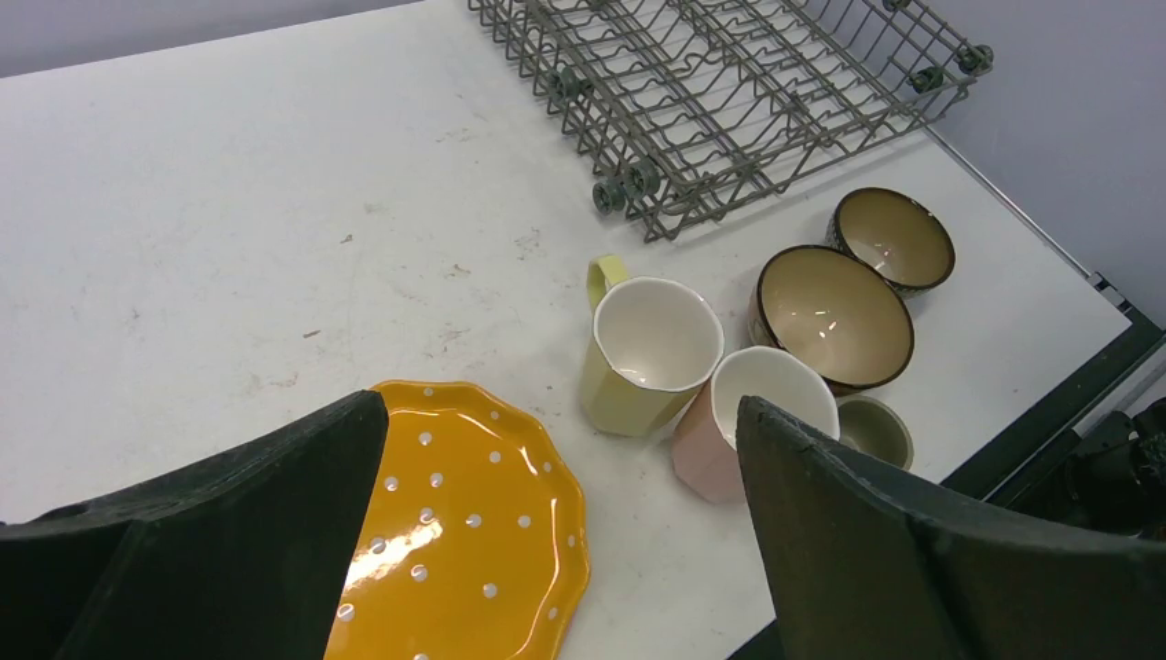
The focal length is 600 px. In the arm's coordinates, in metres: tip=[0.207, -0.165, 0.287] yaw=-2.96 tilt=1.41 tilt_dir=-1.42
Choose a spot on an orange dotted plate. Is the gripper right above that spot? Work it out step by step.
Orange dotted plate: at (468, 571)
Spot straight below the gripper: (498, 562)
Error right in the image ~ -0.017 m
Error up in the image ~ -0.005 m
Image right, in the arm's axes = (cos(yaw), sin(yaw)) = (cos(-2.96), sin(-2.96)) = (-0.984, -0.181)
Image up, in the arm's axes = (-sin(yaw), cos(yaw)) = (0.181, -0.984)
Move = error right * image right + error up * image up = -0.017 * (-0.984, -0.181) + (-0.005) * (0.181, -0.984) = (0.016, 0.008) m
New position = tip + move = (0.207, -0.165) + (0.016, 0.008) = (0.223, -0.157) m
Length of the move = sqrt(0.016**2 + 0.008**2) = 0.018 m
Lined up (within 0.02 m)? 0.018 < 0.02, so yes
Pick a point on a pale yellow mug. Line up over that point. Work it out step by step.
Pale yellow mug: at (657, 336)
Spot straight below the gripper: (498, 562)
Error right in the image ~ 0.093 m
Error up in the image ~ 0.140 m
Image right, in the arm's axes = (cos(yaw), sin(yaw)) = (cos(-2.96), sin(-2.96)) = (-0.984, -0.181)
Image up, in the arm's axes = (-sin(yaw), cos(yaw)) = (0.181, -0.984)
Move = error right * image right + error up * image up = 0.093 * (-0.984, -0.181) + 0.140 * (0.181, -0.984) = (-0.066, -0.155) m
New position = tip + move = (0.207, -0.165) + (-0.066, -0.155) = (0.141, -0.320) m
Length of the move = sqrt((-0.066)**2 + (-0.155)**2) = 0.168 m
Lined up to begin with (within 0.02 m)? 0.168 >= 0.02, so no
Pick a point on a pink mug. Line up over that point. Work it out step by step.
Pink mug: at (763, 371)
Spot straight below the gripper: (498, 562)
Error right in the image ~ 0.157 m
Error up in the image ~ 0.112 m
Image right, in the arm's axes = (cos(yaw), sin(yaw)) = (cos(-2.96), sin(-2.96)) = (-0.984, -0.181)
Image up, in the arm's axes = (-sin(yaw), cos(yaw)) = (0.181, -0.984)
Move = error right * image right + error up * image up = 0.157 * (-0.984, -0.181) + 0.112 * (0.181, -0.984) = (-0.134, -0.139) m
New position = tip + move = (0.207, -0.165) + (-0.134, -0.139) = (0.073, -0.304) m
Length of the move = sqrt((-0.134)**2 + (-0.139)**2) = 0.193 m
Lined up to begin with (within 0.02 m)? 0.193 >= 0.02, so no
